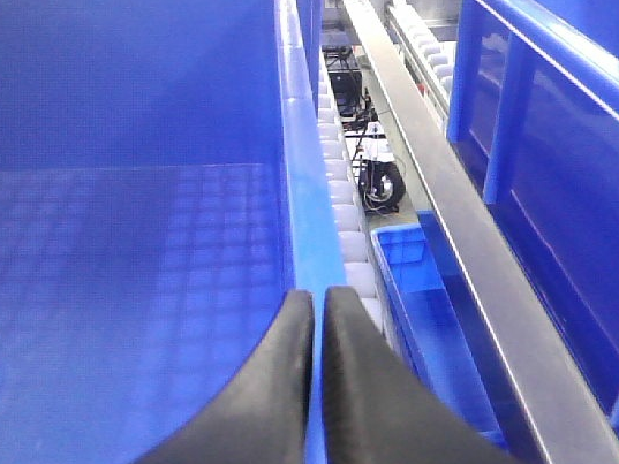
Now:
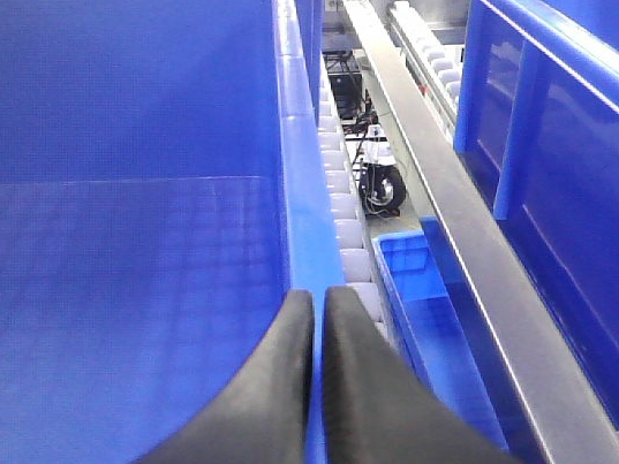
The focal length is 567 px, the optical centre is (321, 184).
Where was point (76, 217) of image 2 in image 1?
[85, 202]
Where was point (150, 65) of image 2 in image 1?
[156, 56]
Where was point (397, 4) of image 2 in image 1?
[395, 1]
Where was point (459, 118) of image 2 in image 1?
[451, 107]
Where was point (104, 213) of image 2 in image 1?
[112, 199]
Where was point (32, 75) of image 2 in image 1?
[44, 66]
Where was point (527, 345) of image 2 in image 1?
[510, 317]
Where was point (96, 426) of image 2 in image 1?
[108, 391]
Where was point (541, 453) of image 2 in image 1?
[520, 411]
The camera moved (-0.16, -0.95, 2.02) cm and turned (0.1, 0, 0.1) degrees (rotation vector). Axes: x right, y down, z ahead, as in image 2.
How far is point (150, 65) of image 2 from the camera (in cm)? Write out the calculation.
Match in image 1: (156, 56)
Lens distortion: small
Corrected for the turn = (156, 56) rotated by (-0.1, 0, -0.1) degrees = (156, 57)
Disparity in y = 57 - 65 = -8 px, too small to triangulate
Depth ≈ 41.4 cm
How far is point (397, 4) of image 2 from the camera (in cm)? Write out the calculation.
Match in image 1: (395, 1)
Lens distortion: small
Corrected for the turn = (395, 1) rotated by (-0.1, 0, -0.1) degrees = (395, 2)
Disparity in x = 395 - 397 = -2 px, too small to triangulate
Depth ≈ 88.0 cm
